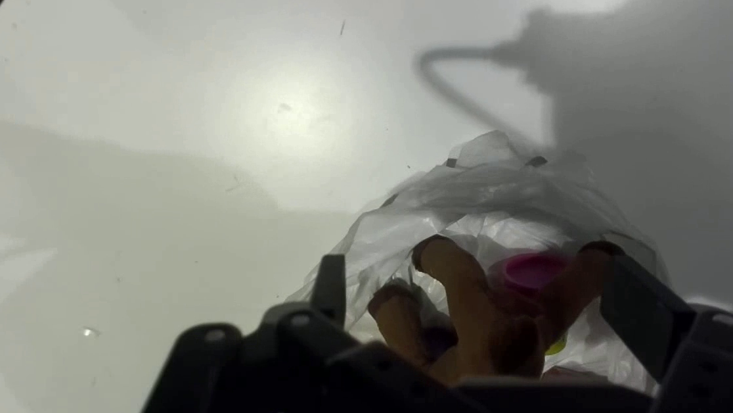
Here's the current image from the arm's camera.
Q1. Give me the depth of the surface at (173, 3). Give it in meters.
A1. 0.331

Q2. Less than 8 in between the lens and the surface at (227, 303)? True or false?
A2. False

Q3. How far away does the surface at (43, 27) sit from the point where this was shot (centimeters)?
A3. 34.5

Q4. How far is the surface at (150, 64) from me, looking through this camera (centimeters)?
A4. 34.2

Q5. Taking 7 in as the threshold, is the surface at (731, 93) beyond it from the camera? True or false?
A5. True

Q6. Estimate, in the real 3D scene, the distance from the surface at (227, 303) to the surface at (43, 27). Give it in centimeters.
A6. 23.4

